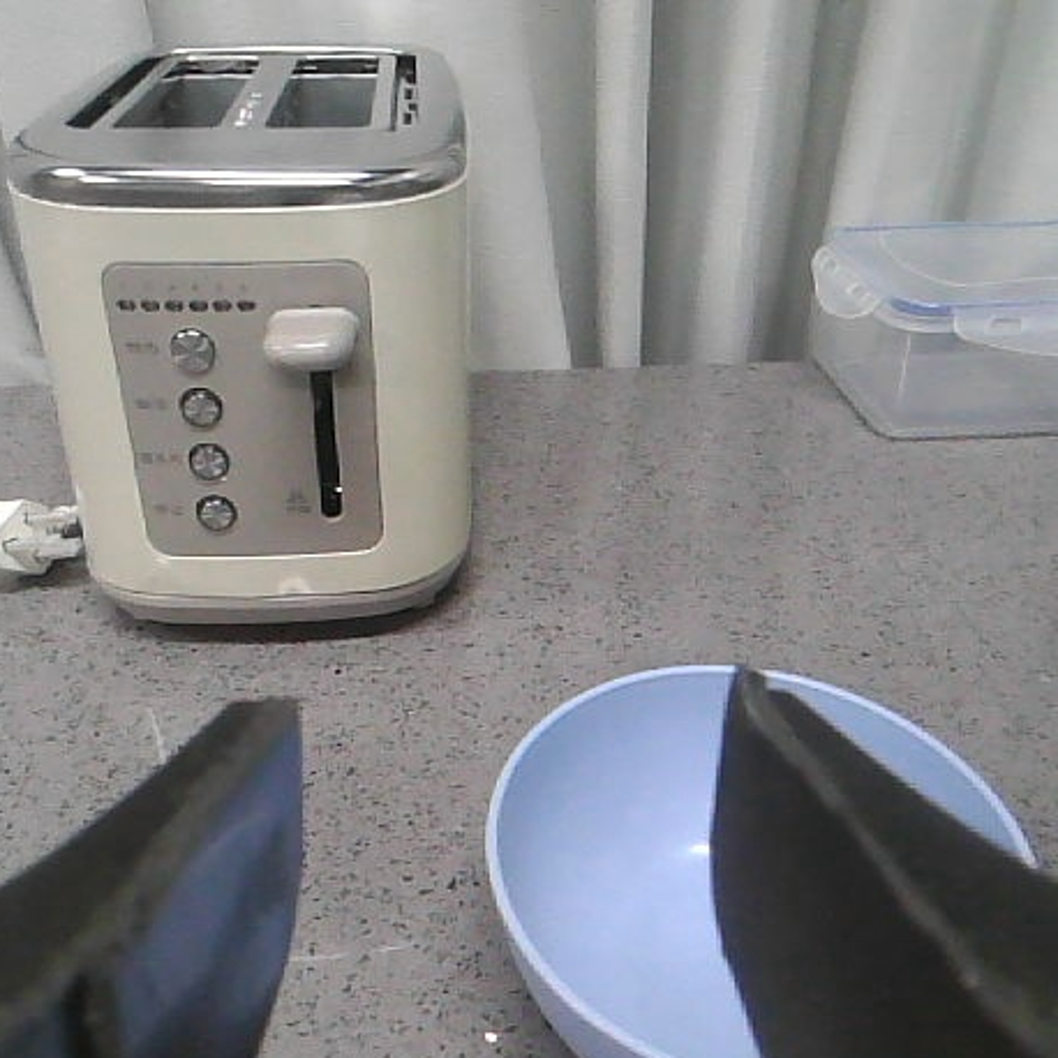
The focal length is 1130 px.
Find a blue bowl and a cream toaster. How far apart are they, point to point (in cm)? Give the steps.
Blue bowl: pixel (604, 795), depth ≈ 33.3 cm
Cream toaster: pixel (243, 220), depth ≈ 34.9 cm
Difference in the image plane ≈ 20.4 cm
Depth difference = 34.9 - 33.3 = 1.6 cm
Straight-line distance = √(difference in the image plane² + depth difference²) = √(20.4² + 1.6²) = 20.5 cm
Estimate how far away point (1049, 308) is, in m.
0.545
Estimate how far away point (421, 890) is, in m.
0.340
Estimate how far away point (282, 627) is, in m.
0.449
